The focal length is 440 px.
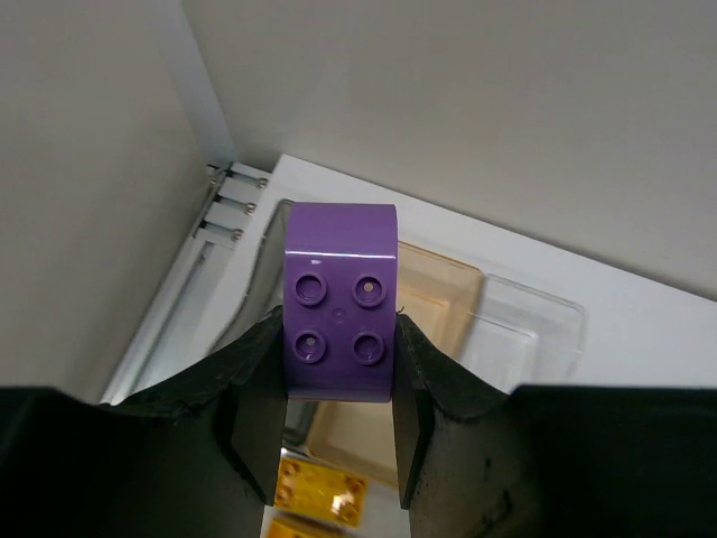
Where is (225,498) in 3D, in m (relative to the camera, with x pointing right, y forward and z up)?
(-0.023, 0.075, -0.039)

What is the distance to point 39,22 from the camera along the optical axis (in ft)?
0.678

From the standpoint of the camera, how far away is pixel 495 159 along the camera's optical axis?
338 millimetres

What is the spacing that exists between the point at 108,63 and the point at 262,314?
0.655 ft

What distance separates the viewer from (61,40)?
220mm

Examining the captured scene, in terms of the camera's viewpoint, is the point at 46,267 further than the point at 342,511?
No

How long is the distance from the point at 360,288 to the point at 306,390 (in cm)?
3.4

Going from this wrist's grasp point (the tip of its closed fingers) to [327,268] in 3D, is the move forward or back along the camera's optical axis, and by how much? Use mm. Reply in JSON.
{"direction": "back", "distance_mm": 27}

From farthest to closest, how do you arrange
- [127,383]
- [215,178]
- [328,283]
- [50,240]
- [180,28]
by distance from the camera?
[215,178] → [127,383] → [180,28] → [50,240] → [328,283]

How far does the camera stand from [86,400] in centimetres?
33.1

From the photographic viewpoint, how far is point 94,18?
9.28 inches

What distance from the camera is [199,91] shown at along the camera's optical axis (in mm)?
358

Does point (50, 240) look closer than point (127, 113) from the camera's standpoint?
Yes

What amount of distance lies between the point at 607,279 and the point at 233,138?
1.244 ft

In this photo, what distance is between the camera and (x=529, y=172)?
337 millimetres

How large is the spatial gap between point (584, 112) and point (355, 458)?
0.281 meters

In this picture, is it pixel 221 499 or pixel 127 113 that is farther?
pixel 127 113

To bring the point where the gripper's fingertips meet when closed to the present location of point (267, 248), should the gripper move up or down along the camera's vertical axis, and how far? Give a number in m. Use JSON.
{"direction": "up", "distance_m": 0.035}

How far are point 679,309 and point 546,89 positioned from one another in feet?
0.875

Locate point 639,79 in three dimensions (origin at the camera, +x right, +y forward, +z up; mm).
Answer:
(155, 241, 107)

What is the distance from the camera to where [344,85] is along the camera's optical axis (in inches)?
12.61

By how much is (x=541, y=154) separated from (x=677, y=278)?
198mm

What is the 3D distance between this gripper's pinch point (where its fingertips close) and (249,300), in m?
0.188

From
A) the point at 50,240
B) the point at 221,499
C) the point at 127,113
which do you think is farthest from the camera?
the point at 127,113

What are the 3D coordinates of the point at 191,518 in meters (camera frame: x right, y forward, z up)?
(-0.026, 0.067, -0.038)

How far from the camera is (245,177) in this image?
0.434m

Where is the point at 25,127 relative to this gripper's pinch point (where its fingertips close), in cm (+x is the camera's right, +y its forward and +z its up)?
(-15.9, 6.6, 8.9)
